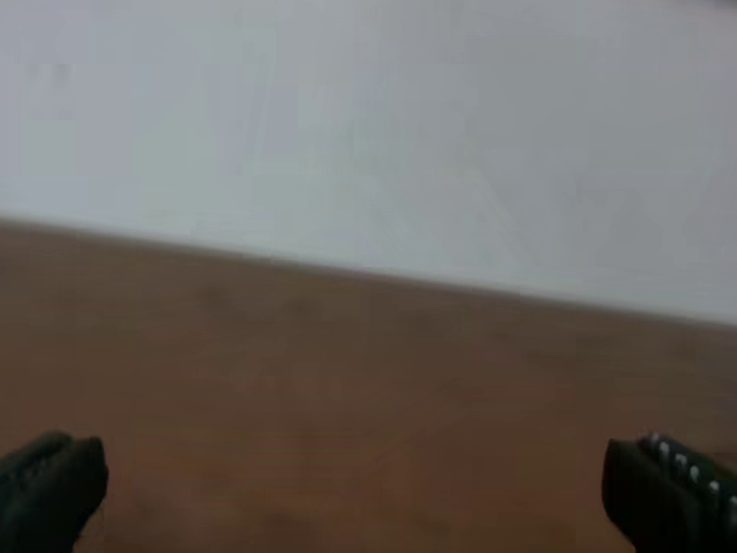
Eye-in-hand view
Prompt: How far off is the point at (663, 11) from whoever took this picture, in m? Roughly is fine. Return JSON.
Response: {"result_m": 0.56}

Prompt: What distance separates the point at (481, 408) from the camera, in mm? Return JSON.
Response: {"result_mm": 470}

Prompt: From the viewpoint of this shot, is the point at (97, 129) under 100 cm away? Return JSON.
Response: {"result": true}

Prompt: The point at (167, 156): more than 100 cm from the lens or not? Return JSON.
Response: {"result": false}

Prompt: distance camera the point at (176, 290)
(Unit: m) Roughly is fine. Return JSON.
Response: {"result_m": 0.54}

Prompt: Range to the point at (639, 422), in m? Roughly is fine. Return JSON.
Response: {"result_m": 0.50}

